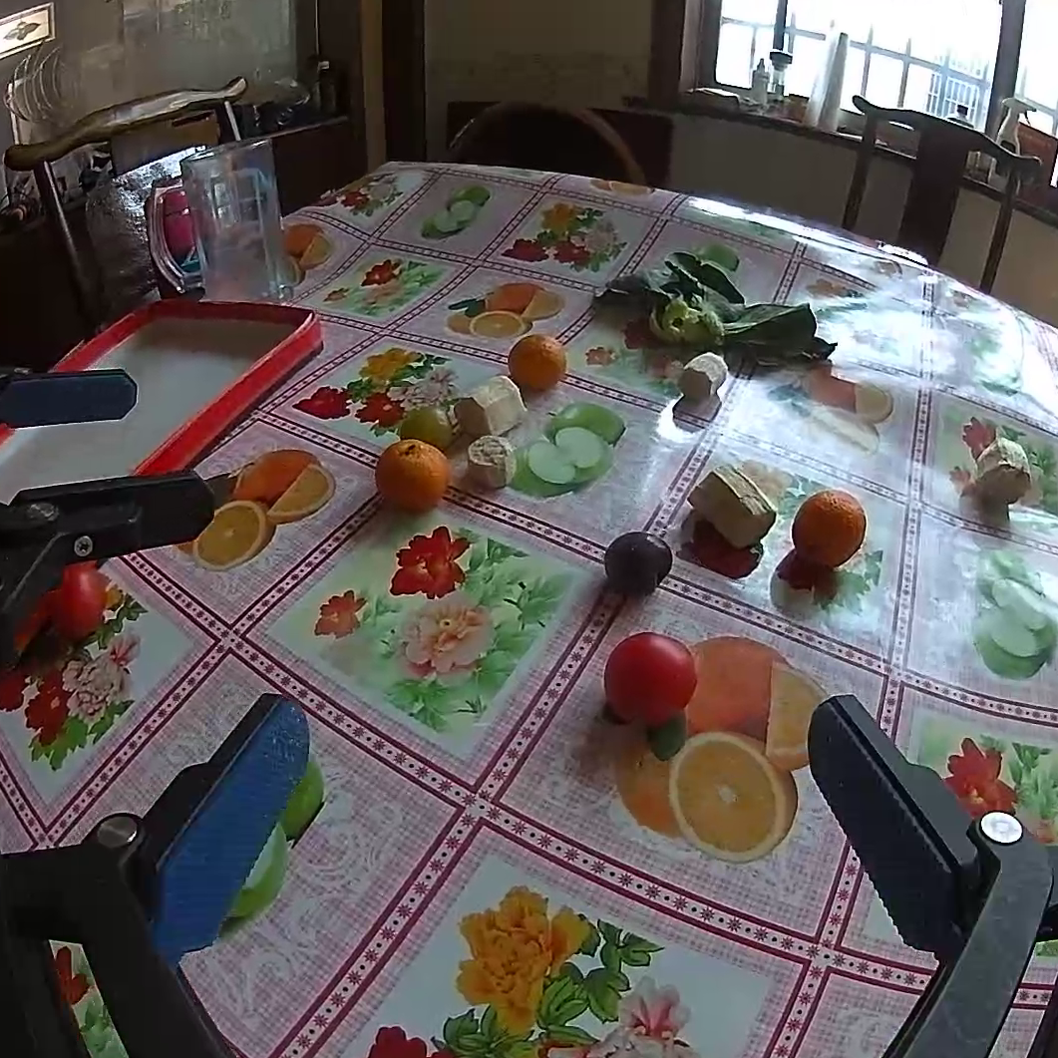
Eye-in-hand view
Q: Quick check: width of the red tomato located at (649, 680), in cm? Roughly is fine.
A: approx. 3 cm
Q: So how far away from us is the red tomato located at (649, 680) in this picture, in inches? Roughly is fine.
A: approx. 8 in
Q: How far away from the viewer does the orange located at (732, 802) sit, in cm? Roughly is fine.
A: approx. 19 cm
